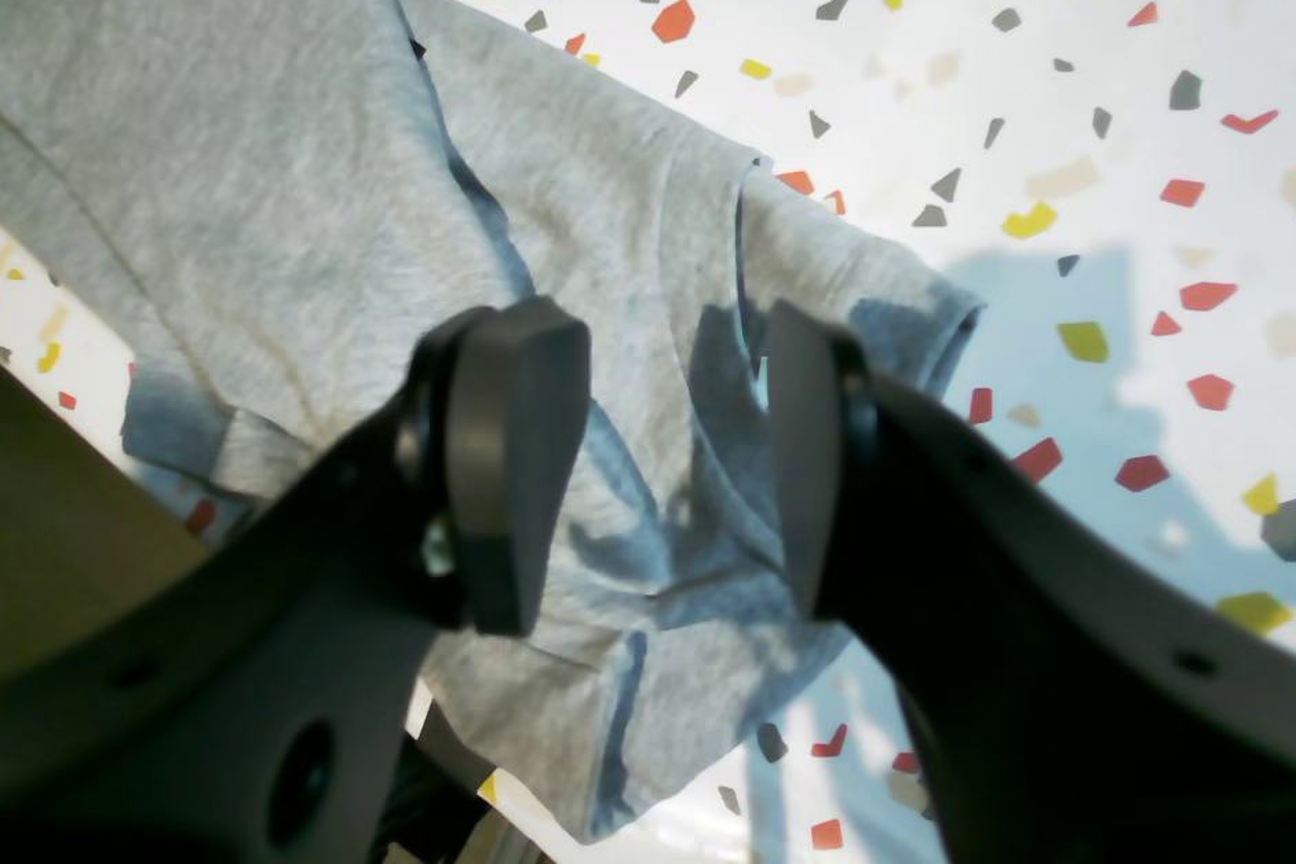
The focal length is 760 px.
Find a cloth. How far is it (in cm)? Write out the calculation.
Position in the image: (292, 186)
Edges: (160, 463), (523, 33)
Size in pixels = √((523 - 160)² + (463 - 33)²) = 563 px
Physical size ≈ 17.7 cm
Distance = focal length · physical size / size in pixels = 760 · 17.7 / 563 = 23.9 cm
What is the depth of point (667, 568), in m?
0.20
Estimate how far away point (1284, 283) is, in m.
0.17
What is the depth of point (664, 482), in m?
0.20
